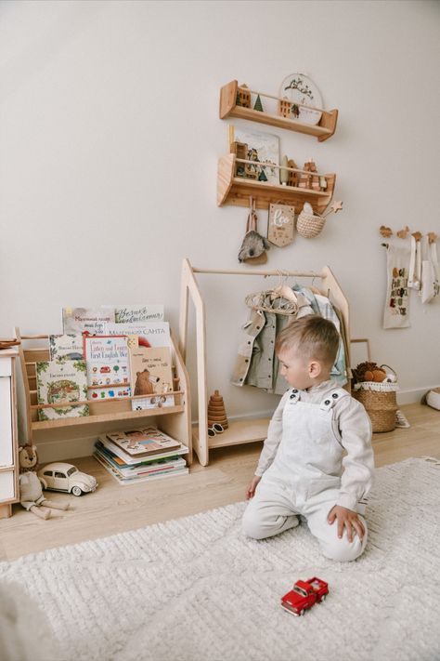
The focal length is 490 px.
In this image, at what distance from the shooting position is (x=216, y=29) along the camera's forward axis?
2371 mm

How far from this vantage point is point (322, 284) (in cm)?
262

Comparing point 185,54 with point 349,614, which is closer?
point 349,614

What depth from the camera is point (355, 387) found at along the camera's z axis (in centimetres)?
270

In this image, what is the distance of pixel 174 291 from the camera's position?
7.59 ft

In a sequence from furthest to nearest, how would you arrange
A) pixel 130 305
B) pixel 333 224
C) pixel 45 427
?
pixel 333 224 → pixel 130 305 → pixel 45 427

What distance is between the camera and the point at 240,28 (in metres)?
2.45

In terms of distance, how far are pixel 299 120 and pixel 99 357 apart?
5.45ft

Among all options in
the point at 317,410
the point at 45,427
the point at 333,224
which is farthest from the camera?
the point at 333,224

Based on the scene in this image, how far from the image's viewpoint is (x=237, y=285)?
250cm

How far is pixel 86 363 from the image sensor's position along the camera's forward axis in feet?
6.43

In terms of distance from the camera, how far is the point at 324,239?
2.80 m

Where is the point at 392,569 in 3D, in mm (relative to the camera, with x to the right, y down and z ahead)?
(458, 634, 1291)

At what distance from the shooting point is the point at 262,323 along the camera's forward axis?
238cm

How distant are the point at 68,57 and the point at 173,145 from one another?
555mm

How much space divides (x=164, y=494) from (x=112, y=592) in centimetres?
62

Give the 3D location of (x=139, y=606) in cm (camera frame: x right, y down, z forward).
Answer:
(-18, 63, 111)

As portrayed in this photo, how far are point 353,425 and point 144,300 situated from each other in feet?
3.94

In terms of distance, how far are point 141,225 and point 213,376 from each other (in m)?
0.83

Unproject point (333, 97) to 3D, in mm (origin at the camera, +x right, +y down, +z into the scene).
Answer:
(654, -1340, 2791)

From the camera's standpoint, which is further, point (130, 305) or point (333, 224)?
point (333, 224)

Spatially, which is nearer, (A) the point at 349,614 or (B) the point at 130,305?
(A) the point at 349,614

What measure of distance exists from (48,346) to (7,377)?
445 millimetres
